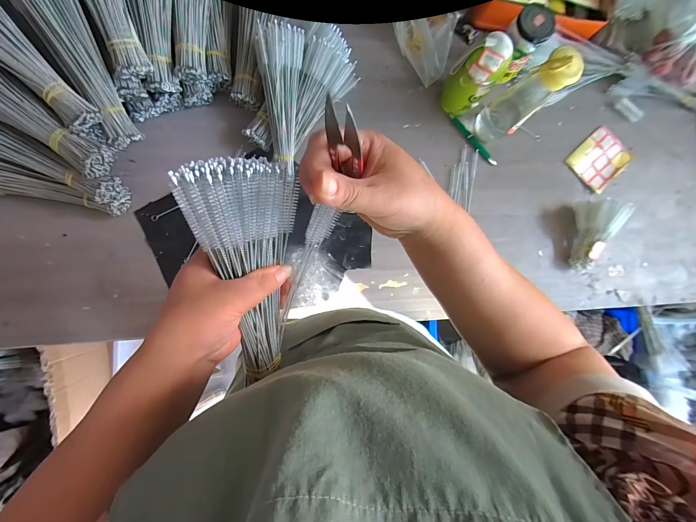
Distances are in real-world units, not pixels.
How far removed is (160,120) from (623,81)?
36.60 inches

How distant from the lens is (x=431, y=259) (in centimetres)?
25.2

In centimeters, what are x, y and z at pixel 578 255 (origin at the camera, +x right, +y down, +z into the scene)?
(45.9, -1.0, 60.7)

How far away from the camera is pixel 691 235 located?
0.67 m

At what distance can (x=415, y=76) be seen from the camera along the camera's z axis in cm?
60.8

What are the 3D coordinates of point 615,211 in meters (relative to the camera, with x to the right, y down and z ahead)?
(0.488, -0.090, 0.555)

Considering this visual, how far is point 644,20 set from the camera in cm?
61.7

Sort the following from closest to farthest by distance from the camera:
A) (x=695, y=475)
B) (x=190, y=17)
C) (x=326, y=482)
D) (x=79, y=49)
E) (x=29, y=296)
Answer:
(x=326, y=482), (x=695, y=475), (x=79, y=49), (x=190, y=17), (x=29, y=296)

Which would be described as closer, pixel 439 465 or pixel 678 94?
pixel 439 465

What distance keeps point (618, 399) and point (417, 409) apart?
0.15 m

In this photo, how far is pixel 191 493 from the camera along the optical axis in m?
0.15

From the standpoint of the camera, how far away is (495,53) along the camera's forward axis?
0.46m

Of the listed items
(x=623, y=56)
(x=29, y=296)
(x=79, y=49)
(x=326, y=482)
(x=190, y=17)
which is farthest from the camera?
(x=623, y=56)

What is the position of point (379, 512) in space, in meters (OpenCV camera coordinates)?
(0.013, 0.102, 0.123)

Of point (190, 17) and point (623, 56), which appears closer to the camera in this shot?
point (190, 17)

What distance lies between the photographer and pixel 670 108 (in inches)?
25.68

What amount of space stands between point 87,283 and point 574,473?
2.245 feet

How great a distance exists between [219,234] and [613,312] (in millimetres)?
1093

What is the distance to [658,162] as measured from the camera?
0.64 meters

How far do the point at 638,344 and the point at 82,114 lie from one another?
48.43 inches

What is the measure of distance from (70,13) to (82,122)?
0.14 m

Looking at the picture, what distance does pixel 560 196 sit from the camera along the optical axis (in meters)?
0.62

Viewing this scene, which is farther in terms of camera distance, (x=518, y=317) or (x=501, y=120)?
(x=501, y=120)
